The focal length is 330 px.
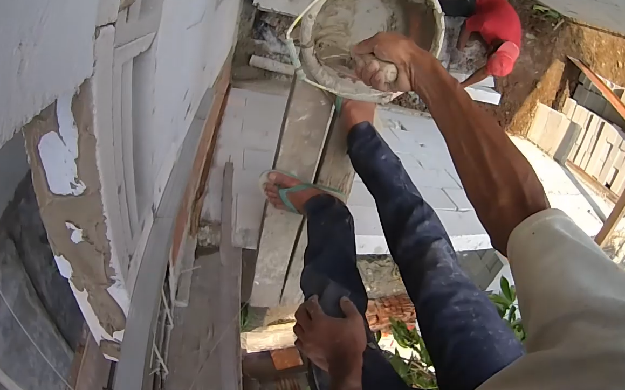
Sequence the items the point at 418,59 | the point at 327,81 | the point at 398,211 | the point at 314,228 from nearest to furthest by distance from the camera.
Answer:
the point at 418,59, the point at 327,81, the point at 398,211, the point at 314,228

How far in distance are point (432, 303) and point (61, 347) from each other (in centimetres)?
185.9

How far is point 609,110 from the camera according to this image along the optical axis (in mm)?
2198

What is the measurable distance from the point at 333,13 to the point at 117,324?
0.706m

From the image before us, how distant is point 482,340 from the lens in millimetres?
473

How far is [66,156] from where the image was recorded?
261 millimetres

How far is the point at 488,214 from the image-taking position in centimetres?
32.6

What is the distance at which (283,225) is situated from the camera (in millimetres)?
1030

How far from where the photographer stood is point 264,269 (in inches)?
45.07

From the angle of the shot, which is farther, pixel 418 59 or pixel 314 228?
pixel 314 228

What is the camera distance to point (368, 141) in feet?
2.497

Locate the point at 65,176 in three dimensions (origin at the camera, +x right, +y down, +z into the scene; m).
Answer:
(-0.253, -0.008, 0.272)

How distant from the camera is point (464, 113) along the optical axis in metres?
0.356

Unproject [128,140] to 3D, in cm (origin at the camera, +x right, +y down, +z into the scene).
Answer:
(-23.2, -6.1, 36.8)

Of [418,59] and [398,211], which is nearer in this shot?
[418,59]

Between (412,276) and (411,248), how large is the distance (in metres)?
0.053

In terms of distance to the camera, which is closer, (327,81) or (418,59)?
(418,59)

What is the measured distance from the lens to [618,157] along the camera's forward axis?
2052mm

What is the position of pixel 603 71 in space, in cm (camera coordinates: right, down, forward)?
(323.0, -122.3, 242.2)

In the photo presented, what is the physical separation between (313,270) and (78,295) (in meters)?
0.475

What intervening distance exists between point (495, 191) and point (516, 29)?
220.2 centimetres

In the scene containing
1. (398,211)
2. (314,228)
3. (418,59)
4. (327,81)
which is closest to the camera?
(418,59)

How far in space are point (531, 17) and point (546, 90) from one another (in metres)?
0.812
